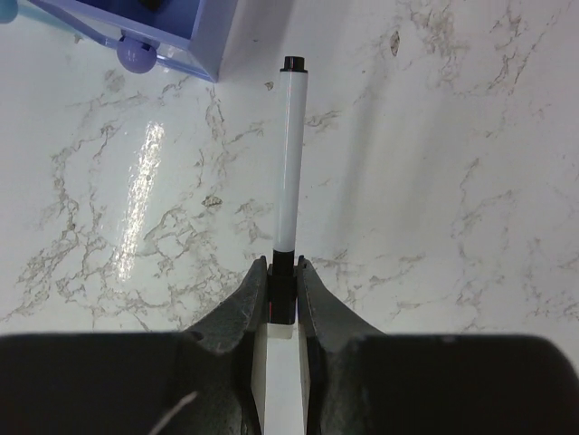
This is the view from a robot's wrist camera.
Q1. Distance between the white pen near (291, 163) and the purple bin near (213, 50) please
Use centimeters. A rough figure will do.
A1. ~10 centimeters.

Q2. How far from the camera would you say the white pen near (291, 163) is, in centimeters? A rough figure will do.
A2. ~12 centimeters.

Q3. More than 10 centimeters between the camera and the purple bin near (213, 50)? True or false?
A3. True.

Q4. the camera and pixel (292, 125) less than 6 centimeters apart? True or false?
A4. False.

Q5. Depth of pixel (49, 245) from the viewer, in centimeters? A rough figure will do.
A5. ~24 centimeters.

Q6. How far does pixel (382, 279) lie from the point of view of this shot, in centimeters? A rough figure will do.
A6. ~24 centimeters.

